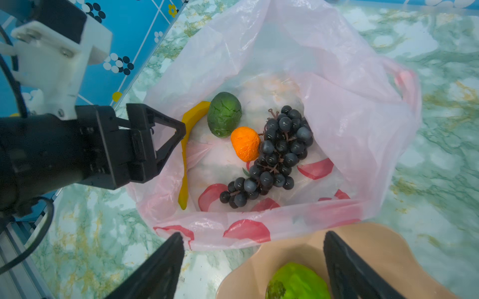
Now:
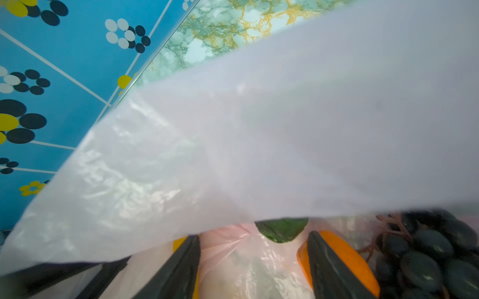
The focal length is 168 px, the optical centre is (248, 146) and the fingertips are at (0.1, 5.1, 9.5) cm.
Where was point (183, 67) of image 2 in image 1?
[159, 76]
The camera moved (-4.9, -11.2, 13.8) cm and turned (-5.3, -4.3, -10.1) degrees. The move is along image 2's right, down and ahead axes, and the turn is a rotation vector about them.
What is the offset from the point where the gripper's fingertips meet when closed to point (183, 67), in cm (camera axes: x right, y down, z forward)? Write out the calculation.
Match in image 1: (159, 76)
Lens distortion: small, but non-square pixels can throw off triangulation
Depth by eye ≈ 26.6 cm
Right of the camera ≈ -10.4 cm
Down from the camera ≈ -11.8 cm
Offset = (right, down, depth) − fingertips = (-10.4, -11.8, 26.6) − (0.1, 5.1, 9.5) = (-10.5, -16.9, 17.1) cm
Is that point where the fingertips would close? no
